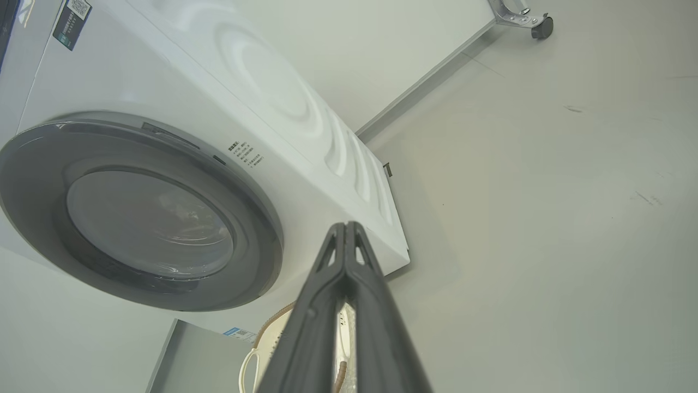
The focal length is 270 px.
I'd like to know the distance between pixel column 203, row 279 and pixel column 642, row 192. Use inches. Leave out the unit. 32.6
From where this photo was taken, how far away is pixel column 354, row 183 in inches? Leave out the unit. 23.2
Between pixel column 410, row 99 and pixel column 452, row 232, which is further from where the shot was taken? pixel column 410, row 99
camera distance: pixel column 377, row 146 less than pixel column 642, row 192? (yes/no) No
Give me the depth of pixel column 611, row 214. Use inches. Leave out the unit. 16.8
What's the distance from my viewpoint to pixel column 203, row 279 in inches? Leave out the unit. 23.1
